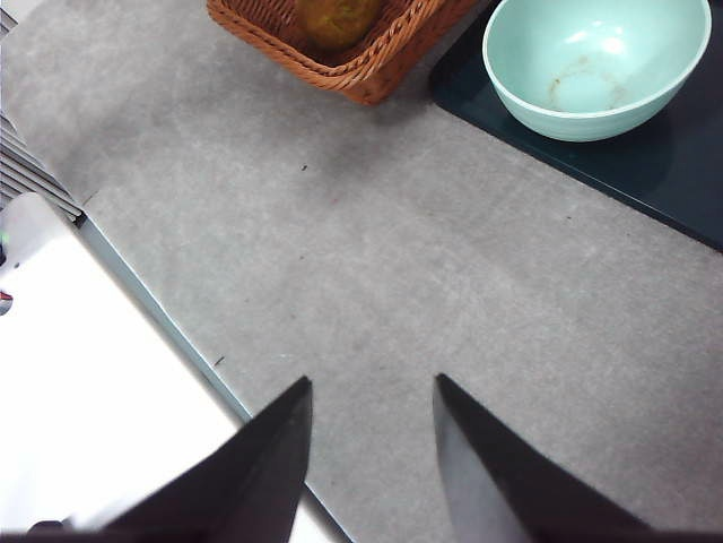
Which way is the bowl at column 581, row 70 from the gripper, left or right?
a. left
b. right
b
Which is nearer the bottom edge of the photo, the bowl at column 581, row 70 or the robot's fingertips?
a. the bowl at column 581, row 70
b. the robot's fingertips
b
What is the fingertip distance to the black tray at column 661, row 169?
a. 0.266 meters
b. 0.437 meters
a
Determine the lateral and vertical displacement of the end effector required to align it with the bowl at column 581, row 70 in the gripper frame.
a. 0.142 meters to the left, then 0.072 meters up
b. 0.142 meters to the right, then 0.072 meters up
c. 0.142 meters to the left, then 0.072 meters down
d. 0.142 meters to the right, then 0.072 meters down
b
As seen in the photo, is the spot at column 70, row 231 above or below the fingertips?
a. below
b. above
b
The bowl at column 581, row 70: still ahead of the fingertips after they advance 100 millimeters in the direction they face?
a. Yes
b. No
a
